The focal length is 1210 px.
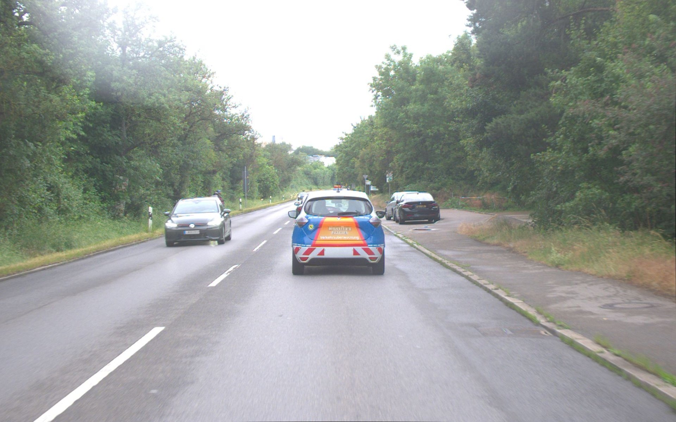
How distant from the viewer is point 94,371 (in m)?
10.2

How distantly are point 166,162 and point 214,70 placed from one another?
1303cm

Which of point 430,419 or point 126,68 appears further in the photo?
point 126,68

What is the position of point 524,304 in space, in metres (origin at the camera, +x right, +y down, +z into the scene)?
(2.50, 1.29, 16.05)

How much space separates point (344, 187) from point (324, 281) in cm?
234

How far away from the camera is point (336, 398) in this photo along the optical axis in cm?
889

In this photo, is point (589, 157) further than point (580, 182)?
No

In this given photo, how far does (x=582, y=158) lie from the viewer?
2692 centimetres

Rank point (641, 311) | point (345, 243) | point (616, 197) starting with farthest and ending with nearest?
1. point (616, 197)
2. point (345, 243)
3. point (641, 311)

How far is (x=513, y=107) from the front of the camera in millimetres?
33369

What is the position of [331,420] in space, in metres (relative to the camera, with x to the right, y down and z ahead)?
(-0.03, 1.40, 7.96)

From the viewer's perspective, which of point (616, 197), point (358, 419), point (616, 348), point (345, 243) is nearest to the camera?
point (358, 419)

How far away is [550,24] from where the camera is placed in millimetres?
31889

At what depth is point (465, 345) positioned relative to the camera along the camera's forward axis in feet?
39.7

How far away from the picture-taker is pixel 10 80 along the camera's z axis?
33.2 m

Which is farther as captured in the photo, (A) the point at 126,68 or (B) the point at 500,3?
(A) the point at 126,68

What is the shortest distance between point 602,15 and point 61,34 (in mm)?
15115

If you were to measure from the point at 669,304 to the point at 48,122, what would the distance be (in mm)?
26247

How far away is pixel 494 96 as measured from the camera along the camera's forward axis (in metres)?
33.2

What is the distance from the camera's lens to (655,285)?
1721cm

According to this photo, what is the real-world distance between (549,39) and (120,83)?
26211mm

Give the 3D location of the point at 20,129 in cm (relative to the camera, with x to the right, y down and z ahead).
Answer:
(-923, -226, 3535)

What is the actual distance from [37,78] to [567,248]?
733 inches
